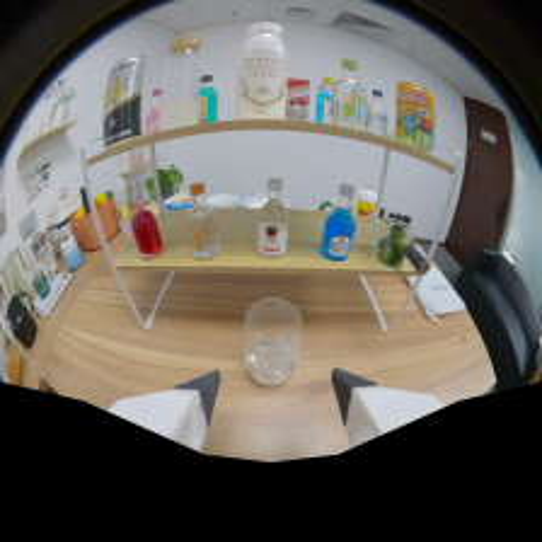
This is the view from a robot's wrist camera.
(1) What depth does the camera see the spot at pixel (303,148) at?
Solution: about 170.2 cm
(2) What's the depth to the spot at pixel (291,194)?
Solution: about 199.8 cm
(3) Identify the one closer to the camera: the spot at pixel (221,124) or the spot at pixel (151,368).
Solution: the spot at pixel (221,124)
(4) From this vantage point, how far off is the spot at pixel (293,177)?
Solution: about 188.7 cm
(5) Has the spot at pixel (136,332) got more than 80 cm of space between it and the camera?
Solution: no
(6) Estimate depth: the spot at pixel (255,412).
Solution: about 25.2 cm
